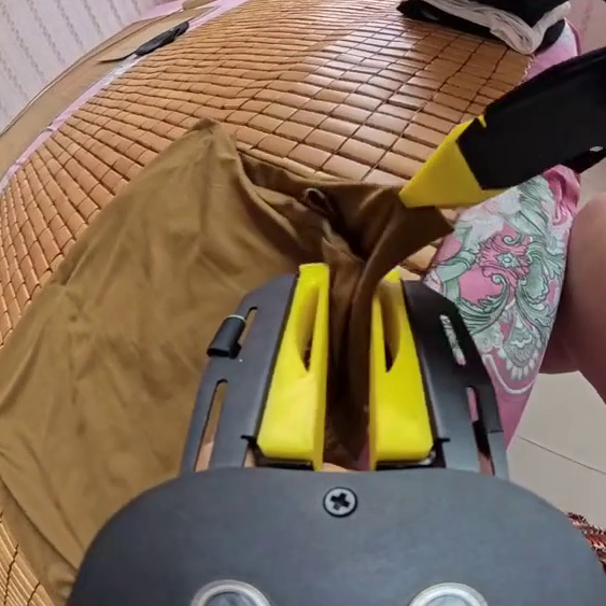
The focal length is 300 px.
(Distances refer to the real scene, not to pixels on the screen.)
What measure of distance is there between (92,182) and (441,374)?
44.3 centimetres

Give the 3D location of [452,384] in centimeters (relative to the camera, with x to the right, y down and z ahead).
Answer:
(3.8, 2.2, 7.2)

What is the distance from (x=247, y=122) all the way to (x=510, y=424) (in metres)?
0.359

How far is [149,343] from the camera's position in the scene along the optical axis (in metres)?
0.199

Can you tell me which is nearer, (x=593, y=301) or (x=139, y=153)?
(x=593, y=301)

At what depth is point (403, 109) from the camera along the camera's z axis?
245 millimetres

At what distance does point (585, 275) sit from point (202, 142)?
1.123 ft

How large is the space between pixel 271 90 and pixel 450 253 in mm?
290

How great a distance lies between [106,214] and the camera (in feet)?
0.792

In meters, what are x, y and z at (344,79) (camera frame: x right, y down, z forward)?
(0.041, -0.260, 0.290)

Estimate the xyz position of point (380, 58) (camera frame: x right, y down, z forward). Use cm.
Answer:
(9.0, -31.4, 30.0)

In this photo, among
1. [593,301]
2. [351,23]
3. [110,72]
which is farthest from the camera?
[110,72]

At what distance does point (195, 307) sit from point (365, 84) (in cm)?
29.0

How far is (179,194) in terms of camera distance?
0.230 metres

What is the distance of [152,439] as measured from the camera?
0.574ft

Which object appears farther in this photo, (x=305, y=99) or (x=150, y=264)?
(x=305, y=99)

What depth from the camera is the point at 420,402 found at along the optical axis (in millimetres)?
70

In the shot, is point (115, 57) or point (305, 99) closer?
point (305, 99)

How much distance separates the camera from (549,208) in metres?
0.181

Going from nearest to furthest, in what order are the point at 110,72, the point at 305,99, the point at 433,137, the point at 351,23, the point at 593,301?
the point at 593,301 < the point at 433,137 < the point at 305,99 < the point at 351,23 < the point at 110,72

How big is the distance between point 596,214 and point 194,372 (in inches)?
12.43

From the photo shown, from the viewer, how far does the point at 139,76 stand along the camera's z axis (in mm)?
477

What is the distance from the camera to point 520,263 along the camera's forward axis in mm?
170
